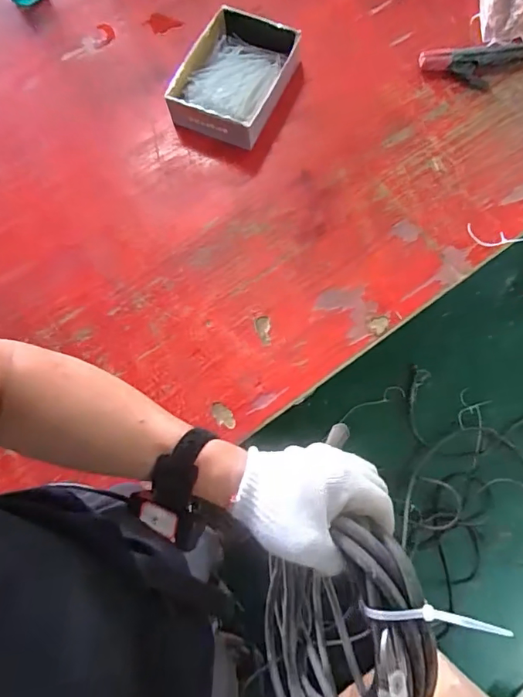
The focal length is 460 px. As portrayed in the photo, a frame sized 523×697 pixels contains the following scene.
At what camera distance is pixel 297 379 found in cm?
74.1

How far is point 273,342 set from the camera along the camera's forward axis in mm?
757

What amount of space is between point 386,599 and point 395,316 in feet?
1.55

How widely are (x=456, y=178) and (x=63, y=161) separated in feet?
2.44

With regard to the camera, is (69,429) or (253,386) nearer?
(69,429)

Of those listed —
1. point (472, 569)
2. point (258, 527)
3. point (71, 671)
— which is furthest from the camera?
point (472, 569)

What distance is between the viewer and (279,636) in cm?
59.6

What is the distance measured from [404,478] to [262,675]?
2.054ft

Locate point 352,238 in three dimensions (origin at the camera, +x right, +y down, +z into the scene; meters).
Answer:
(0.162, -0.196, 0.798)

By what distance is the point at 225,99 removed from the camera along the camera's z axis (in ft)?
2.73

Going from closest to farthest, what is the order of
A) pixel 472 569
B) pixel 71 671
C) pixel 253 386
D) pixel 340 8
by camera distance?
pixel 71 671 < pixel 253 386 < pixel 340 8 < pixel 472 569

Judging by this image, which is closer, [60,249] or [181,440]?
[181,440]

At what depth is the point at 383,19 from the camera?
3.011 feet

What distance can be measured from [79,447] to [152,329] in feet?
1.23

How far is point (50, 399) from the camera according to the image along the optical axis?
0.41 m

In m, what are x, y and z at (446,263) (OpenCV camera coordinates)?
(0.316, -0.147, 0.770)

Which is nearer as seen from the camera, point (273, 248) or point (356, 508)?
point (356, 508)

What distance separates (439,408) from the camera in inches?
57.92

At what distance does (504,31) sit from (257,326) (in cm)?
77.3

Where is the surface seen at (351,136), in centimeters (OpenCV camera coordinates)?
(17.4, -40.9, 85.0)

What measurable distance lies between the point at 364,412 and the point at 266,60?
3.378 ft

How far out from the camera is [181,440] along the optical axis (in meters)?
0.42

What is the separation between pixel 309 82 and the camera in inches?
34.90
